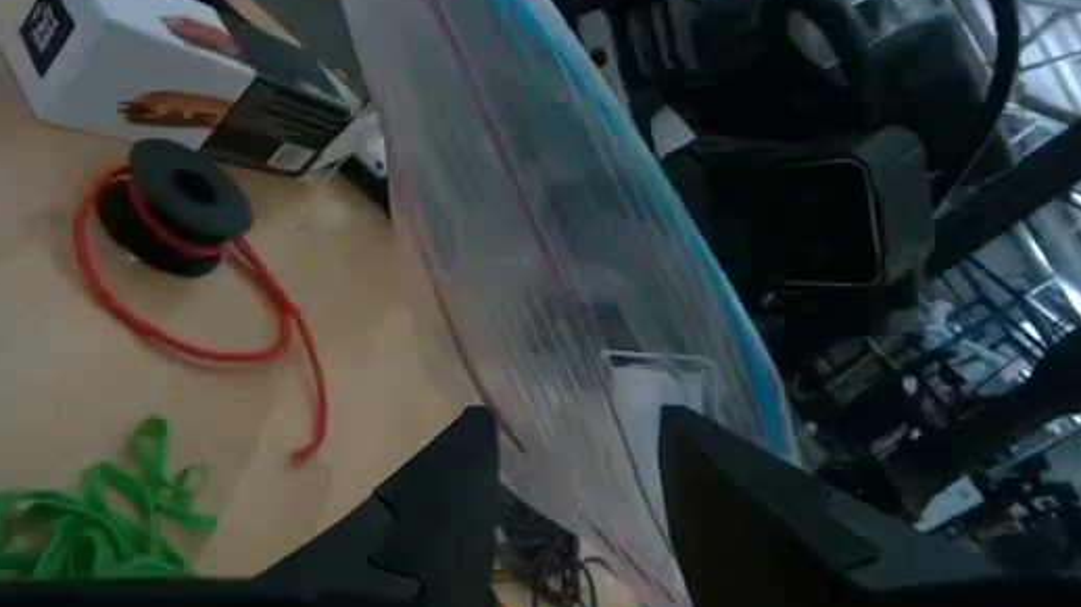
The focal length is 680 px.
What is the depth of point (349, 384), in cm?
39.8
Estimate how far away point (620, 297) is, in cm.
12.4
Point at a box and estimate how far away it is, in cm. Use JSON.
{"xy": [134, 69], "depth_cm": 34.9}
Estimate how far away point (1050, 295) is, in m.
4.067
